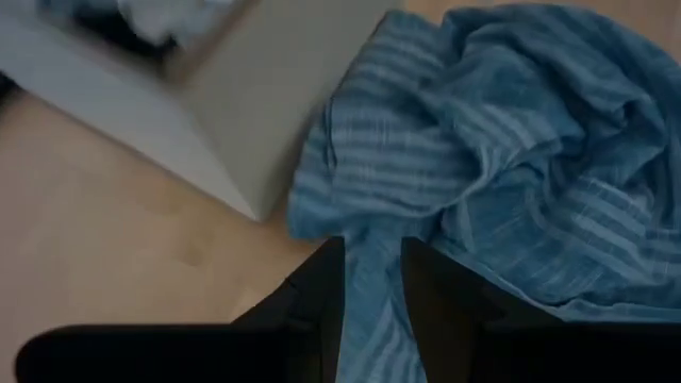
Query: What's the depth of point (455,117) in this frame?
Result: Around 9.5in.
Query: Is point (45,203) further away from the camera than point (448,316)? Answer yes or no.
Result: Yes.
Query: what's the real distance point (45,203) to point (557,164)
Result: Around 17.1in.
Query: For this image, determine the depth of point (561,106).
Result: Around 10.7in.
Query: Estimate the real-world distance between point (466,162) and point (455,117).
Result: Around 1.3in.
